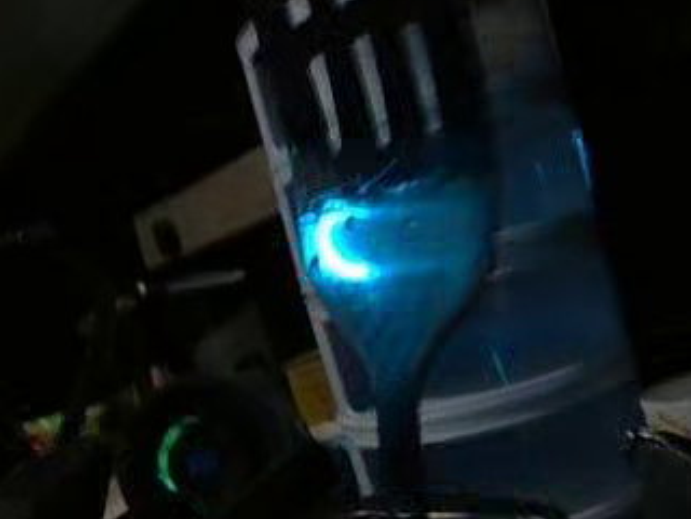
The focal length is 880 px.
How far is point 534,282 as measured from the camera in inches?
22.87

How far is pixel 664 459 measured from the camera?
3.75 inches

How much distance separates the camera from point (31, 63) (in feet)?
3.417

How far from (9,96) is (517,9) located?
2.486 feet

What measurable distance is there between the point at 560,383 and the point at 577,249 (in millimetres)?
96

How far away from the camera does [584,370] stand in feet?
1.896

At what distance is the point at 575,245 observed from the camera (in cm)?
60.2

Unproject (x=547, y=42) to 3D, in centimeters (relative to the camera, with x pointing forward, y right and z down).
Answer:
(61.5, 13.9, -15.0)

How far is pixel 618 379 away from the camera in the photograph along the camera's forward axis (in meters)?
0.598

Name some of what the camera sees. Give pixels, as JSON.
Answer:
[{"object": "fork", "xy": [381, 152]}]

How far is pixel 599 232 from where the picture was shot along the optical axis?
0.622 metres

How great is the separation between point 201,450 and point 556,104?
0.379 m

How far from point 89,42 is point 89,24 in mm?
55

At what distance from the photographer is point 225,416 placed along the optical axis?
69.3cm

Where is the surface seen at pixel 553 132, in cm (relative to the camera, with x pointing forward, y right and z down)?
(60.7, 14.2, -8.7)
